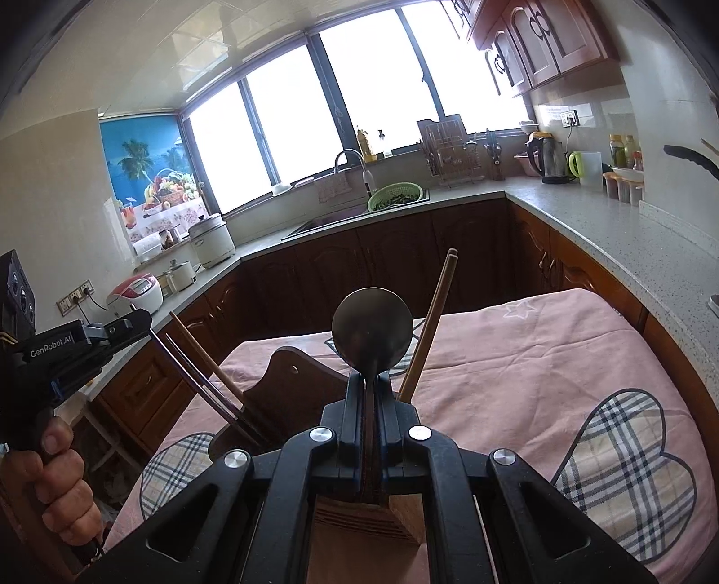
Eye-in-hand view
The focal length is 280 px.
- Work out which of the surface at (x=294, y=236) and the surface at (x=243, y=220) is closer to the camera. Reply in plain English.
- Looking at the surface at (x=294, y=236) and the surface at (x=243, y=220), what sits nearer the lens is the surface at (x=294, y=236).
- Which object, the surface at (x=452, y=504) or the surface at (x=488, y=191), has more distance to the camera? Reply in plain English.
- Of the pair the surface at (x=452, y=504) and the surface at (x=488, y=191), the one farther out is the surface at (x=488, y=191).
- So how far away from us is the surface at (x=362, y=159) in this picture, in m? Reply in plain English.
- From the viewpoint of this photo, the surface at (x=362, y=159) is 1.75 m away.
- What depth would a depth sensor at the camera report for the surface at (x=305, y=75), in m? Reply in plain English.
- The camera is separated from the surface at (x=305, y=75) by 1.68 m.
- What distance is the surface at (x=240, y=414) from the camera at, in m? Reply in plain English.
- The surface at (x=240, y=414) has a depth from the camera of 0.20 m.
- dist the surface at (x=305, y=75) to the surface at (x=294, y=236), in m? Reply in plain English.
- Measured in 3D, the distance from the surface at (x=305, y=75) to the surface at (x=294, y=236) is 1.58 m.
- how far is it the surface at (x=240, y=414) to the surface at (x=452, y=504)
Measure in m. Reply in plain English.
- From the surface at (x=240, y=414) to the surface at (x=452, y=504) it is 0.19 m.
